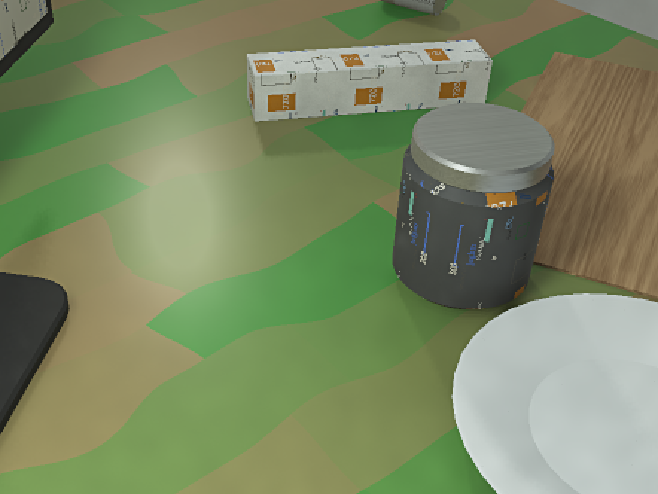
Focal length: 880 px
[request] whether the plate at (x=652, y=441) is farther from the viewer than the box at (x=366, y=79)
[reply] nope
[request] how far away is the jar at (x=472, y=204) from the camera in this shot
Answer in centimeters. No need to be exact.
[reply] 48 cm
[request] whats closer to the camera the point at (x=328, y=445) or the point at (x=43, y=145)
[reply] the point at (x=328, y=445)
